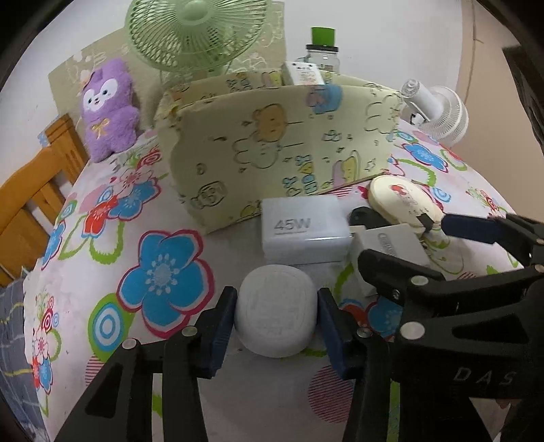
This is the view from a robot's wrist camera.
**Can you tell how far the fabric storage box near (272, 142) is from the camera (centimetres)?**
11.8cm

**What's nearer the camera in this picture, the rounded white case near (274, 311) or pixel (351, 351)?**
pixel (351, 351)

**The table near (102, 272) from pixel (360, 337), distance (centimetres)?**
20.2cm

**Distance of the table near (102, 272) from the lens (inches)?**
5.5in

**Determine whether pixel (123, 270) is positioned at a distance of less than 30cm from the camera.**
yes

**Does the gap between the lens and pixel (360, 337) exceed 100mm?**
no

